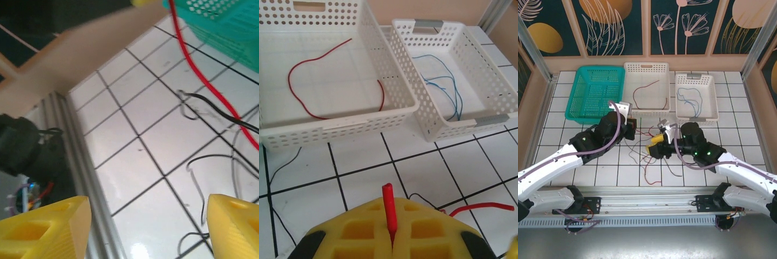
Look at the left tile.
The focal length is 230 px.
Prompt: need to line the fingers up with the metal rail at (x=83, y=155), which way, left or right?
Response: Left.

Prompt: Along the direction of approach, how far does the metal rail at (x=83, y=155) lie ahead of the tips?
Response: 30.0 centimetres.

